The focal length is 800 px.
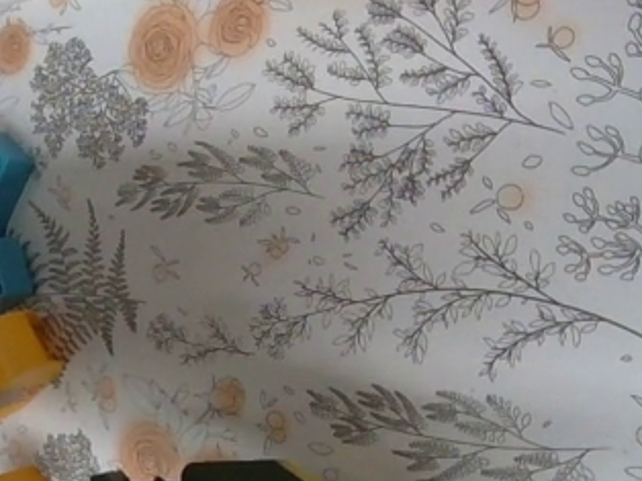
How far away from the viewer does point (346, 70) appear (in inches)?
12.64

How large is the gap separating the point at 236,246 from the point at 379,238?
2.61 inches

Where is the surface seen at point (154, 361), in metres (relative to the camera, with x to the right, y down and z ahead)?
(-0.078, 0.057, 0.367)

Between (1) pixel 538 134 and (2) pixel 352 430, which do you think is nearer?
(1) pixel 538 134

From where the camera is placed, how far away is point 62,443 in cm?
39.6

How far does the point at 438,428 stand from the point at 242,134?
14.5 cm

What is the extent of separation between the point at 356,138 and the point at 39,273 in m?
0.19

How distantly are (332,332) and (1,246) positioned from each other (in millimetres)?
184

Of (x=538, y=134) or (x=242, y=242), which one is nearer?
(x=538, y=134)

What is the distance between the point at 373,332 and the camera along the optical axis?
0.32 metres

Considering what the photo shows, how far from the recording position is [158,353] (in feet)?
1.20

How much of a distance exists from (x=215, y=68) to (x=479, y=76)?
116 millimetres

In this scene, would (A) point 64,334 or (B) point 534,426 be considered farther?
(A) point 64,334

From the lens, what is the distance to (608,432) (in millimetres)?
275

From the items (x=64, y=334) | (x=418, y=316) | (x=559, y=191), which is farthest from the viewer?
(x=64, y=334)

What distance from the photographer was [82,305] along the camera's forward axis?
38.9 cm

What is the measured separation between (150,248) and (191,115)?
0.06 m

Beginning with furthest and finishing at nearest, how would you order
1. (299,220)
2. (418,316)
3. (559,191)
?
(299,220) > (418,316) > (559,191)

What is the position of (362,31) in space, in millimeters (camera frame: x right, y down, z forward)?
(15, -80, 319)

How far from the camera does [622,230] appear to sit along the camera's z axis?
275mm

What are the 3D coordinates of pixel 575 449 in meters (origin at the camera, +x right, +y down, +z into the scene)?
(0.084, 0.070, 0.280)

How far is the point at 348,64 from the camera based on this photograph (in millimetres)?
321

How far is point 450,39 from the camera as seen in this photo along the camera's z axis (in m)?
0.30
